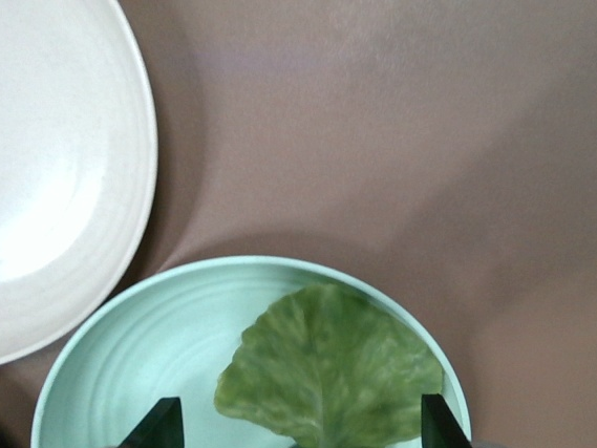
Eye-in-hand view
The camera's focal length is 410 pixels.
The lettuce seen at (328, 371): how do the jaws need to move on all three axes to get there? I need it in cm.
1.0 centimeters to the right / 1.0 centimeters up / 0.5 centimeters forward
